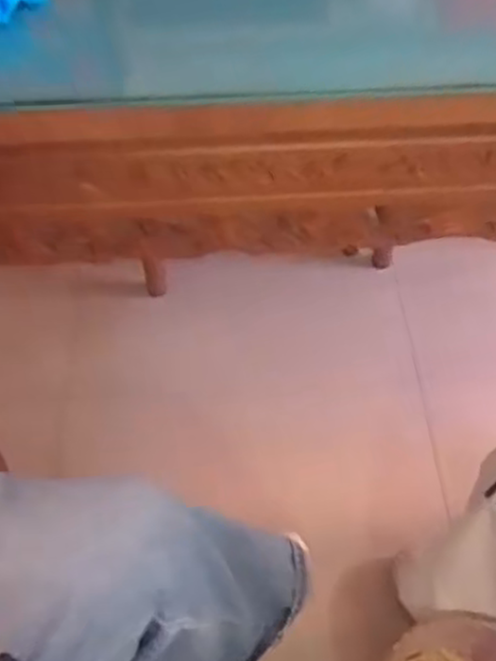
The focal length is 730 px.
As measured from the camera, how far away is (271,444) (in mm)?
1068

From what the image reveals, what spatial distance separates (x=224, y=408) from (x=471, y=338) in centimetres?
42.2

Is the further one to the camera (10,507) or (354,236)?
(354,236)

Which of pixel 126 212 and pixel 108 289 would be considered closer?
pixel 126 212

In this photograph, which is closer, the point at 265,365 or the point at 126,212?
the point at 126,212

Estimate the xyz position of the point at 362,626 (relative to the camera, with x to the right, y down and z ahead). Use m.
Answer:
(0.144, 0.372, 0.931)

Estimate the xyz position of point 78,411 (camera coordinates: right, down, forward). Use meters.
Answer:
(-0.242, 0.115, 1.056)

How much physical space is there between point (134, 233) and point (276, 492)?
1.878 feet

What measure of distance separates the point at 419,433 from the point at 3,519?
0.668 metres

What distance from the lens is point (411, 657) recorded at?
31.89 inches

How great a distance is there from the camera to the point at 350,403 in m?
1.059

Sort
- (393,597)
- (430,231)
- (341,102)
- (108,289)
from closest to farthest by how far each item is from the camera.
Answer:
(341,102) → (430,231) → (393,597) → (108,289)

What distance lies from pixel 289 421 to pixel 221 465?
116 millimetres

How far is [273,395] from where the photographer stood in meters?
1.082

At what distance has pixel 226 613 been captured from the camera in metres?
0.712

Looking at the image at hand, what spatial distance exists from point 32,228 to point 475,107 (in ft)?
1.100

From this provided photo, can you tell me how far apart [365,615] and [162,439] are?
0.361 metres

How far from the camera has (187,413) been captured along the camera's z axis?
107.2cm

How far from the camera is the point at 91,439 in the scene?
105.0 cm

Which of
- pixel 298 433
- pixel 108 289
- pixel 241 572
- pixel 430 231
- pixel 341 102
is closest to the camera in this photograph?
pixel 341 102

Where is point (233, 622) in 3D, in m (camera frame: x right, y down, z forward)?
(-0.014, 0.289, 0.735)

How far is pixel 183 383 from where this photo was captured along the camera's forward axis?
108.5 cm

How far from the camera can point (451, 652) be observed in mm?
804
